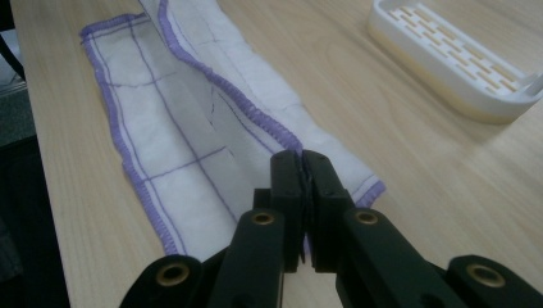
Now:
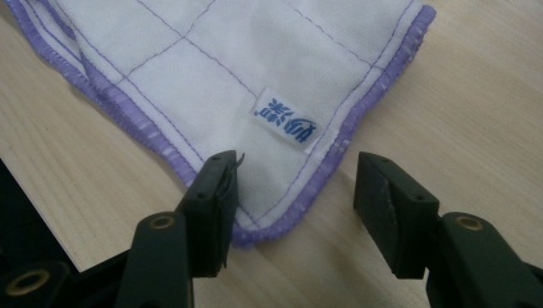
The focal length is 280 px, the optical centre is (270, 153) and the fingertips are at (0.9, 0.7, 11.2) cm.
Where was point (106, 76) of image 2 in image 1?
[138, 174]
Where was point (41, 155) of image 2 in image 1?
[79, 224]
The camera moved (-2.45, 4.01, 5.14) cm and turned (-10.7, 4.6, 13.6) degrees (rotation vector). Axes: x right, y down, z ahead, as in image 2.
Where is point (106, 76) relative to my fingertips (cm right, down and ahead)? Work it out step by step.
In image 1: (138, 174)
Lens distortion: small
Corrected for the turn = (138, 174) rotated by (10.7, -4.6, -13.6) degrees = (113, 156)
Parallax in y = 156 - 76 = 80 px
Pixels from centre = 156 - 153 = 3 px
Depth = (focal length * move down - pixels from centre * move ahead) / parallax = (280 * 4.01 - 3 * 5.14) / 80 = (1122.8 - 15.42) / 80 = 1107.38 / 80 = 13.8 cm
Right of the camera ≈ -8.2 cm
Down from the camera ≈ -3.9 cm
From the fingertips = (right, down, depth) - fingertips = (-8.2, -3.9, 13.8) - (0.9, 0.7, 11.2) = (-9.1, -4.6, 2.6) cm
Between the fingers? no
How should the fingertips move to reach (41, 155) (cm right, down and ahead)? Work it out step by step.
In image 1: (79, 224)
Lens distortion: small
Corrected for the turn = (79, 224) rotated by (10.7, -4.6, -13.6) degrees = (71, 219)
Parallax in y = 219 - 155 = 64 px
Pixels from centre = 219 - 153 = 66 px
Depth = (focal length * move down - pixels from centre * move ahead) / parallax = (280 * 4.01 - 66 * 5.14) / 64 = (1122.8 - 339.24) / 64 = 783.56 / 64 = 12.2 cm
Right of the camera = (x - centre x) * depth / focal length = (41 - 270) * 12.2 / 280 = -10.0 cm
Down from the camera = (y - centre y) * depth / focal length = (155 - 153) * 12.2 / 280 = 0.1 cm
From the fingertips = (right, down, depth) - fingertips = (-10.0, 0.1, 12.2) - (0.9, 0.7, 11.2) = (-10.9, -0.6, 1.0) cm
Between the fingers? no
